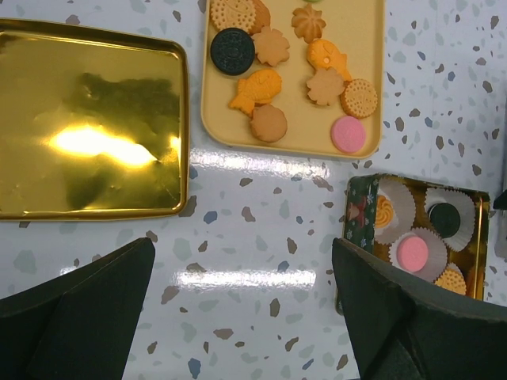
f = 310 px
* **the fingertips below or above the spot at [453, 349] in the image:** Above
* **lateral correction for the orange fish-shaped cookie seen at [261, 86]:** Right
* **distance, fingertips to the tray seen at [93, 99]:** 23.6 cm
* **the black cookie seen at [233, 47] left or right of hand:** Left
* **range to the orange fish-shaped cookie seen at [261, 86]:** 32.5 cm
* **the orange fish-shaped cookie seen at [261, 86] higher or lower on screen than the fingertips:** Higher
